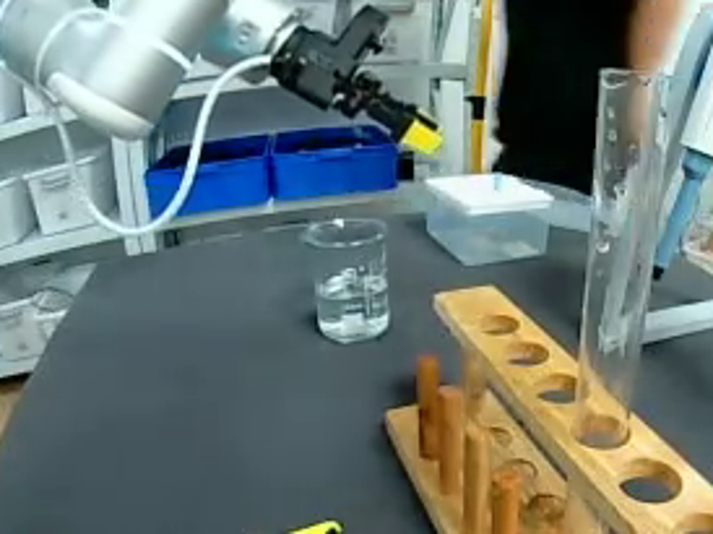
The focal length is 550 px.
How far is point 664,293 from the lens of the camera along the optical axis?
0.462m

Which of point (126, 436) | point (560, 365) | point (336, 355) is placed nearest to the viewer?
point (560, 365)

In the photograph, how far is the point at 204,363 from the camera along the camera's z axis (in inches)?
16.71

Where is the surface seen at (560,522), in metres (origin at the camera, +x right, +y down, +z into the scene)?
(0.087, 0.115, 0.216)

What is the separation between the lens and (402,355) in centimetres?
40.5

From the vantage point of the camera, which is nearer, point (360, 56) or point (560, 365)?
point (560, 365)

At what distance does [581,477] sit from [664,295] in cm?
37.1

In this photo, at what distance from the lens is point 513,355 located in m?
0.238

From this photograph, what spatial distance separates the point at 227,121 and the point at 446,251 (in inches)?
73.41

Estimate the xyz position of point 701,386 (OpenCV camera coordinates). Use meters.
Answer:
(0.235, 0.081, 0.318)

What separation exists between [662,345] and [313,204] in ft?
4.971

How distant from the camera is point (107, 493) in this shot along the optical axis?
294mm

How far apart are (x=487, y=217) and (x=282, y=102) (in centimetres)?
188.0

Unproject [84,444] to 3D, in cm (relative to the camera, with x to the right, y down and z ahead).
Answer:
(-20.2, 11.0, 34.1)

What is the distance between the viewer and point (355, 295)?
16.45 inches

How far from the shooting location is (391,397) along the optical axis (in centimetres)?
35.7

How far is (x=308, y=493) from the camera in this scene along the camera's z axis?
282 millimetres

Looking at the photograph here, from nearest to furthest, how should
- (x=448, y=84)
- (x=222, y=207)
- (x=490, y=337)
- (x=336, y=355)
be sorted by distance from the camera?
(x=490, y=337) < (x=336, y=355) < (x=222, y=207) < (x=448, y=84)

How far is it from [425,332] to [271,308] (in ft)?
0.504

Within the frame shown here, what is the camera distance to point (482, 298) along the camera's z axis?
0.288 metres

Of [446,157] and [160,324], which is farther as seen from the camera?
[446,157]

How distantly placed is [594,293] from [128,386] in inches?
14.51

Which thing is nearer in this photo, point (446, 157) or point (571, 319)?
point (571, 319)
